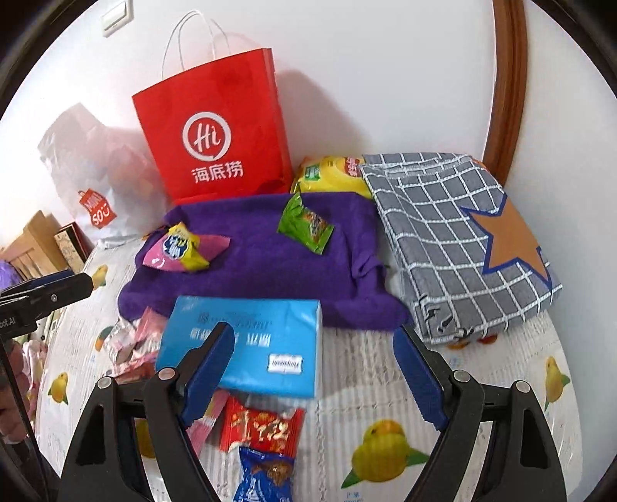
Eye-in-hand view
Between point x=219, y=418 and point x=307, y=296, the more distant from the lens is point x=307, y=296.
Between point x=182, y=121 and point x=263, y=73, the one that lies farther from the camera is point x=182, y=121.
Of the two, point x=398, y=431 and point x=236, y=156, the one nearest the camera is point x=398, y=431.
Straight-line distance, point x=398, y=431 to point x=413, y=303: 14.0 cm.
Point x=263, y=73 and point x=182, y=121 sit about 14.3 cm from each other.
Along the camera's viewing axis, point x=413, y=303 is 24.9 cm out.
